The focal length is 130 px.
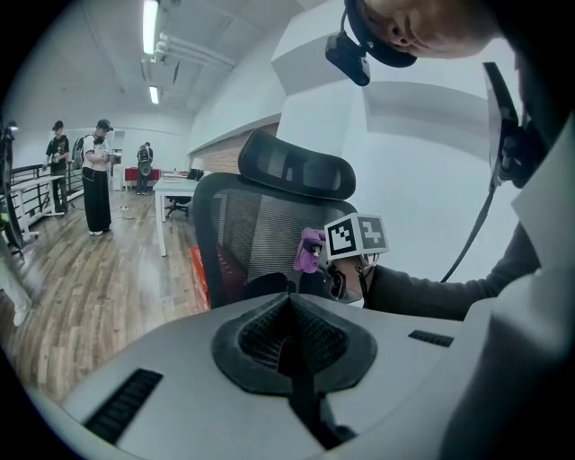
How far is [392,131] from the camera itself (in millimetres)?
429

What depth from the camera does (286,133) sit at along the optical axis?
0.617 meters

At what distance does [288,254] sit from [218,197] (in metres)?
0.243

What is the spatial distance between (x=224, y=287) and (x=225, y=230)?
0.135 meters

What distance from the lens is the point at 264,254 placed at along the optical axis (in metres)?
0.355

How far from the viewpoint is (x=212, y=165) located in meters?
2.021

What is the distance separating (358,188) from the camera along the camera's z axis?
57.5cm

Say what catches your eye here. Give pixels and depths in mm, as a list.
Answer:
- cloth [306,252]: 350 mm
- white desk [174,190]: 1110 mm

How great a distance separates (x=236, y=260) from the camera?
31.4cm

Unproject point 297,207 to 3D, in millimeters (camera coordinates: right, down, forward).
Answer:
(33, -62, 402)

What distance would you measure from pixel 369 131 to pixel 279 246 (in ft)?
2.162

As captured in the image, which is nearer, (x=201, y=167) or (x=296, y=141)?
(x=296, y=141)

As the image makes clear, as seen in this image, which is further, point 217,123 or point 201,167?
point 201,167

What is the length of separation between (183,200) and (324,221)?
2.951m

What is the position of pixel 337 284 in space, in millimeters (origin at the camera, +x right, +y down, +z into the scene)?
(98, 110, 242)

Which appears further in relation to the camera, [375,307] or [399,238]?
[399,238]

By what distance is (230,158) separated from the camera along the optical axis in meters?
1.522

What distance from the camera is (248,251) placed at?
0.333 m
